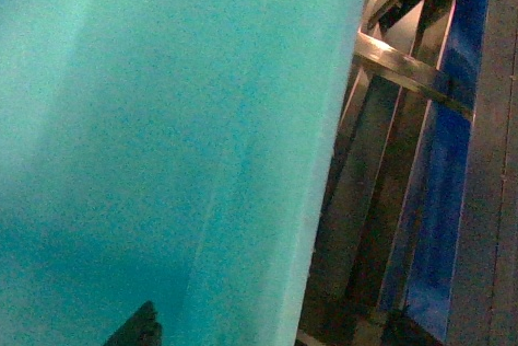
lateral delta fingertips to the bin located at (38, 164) 81 millimetres to the left
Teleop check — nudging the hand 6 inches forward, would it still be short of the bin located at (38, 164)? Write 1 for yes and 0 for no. 0
